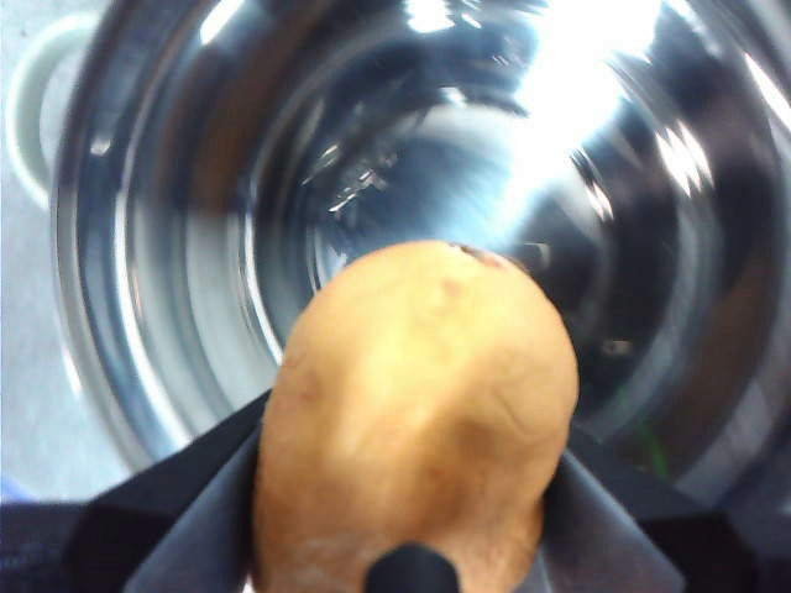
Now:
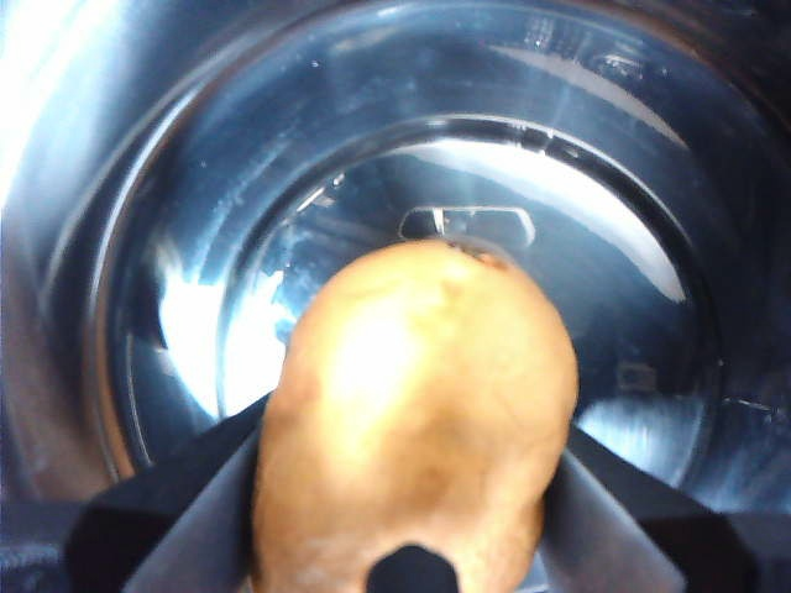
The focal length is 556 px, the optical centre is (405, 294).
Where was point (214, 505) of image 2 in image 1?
on the gripper
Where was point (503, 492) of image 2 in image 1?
moved
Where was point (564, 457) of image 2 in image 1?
on the gripper
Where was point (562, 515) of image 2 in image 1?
on the gripper
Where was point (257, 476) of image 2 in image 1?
on the gripper
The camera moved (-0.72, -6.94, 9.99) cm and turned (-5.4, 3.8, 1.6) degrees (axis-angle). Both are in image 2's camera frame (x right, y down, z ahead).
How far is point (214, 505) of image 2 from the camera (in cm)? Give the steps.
In image 1: it moves with the camera, so can't triangulate
Estimated depth ≈ 7.7 cm
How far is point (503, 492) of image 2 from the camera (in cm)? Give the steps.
In image 1: it moved, so can't triangulate
Estimated depth ≈ 8.2 cm
